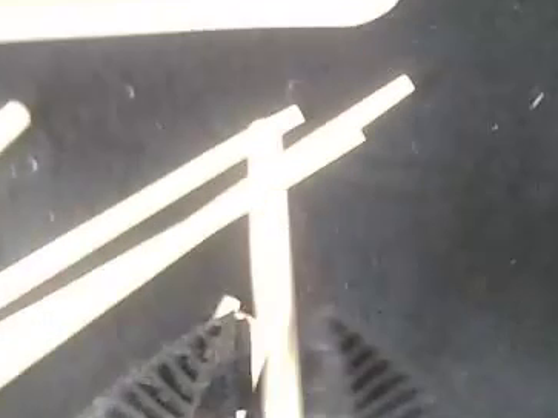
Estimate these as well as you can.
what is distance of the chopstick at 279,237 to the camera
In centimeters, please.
17.8 centimeters.
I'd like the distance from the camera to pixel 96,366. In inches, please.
7.4 inches.
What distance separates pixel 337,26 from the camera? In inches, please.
7.0 inches.
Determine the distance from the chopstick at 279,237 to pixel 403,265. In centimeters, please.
3.2 centimeters.
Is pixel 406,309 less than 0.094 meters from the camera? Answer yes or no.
No.
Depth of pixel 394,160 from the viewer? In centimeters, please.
17.4 centimeters.
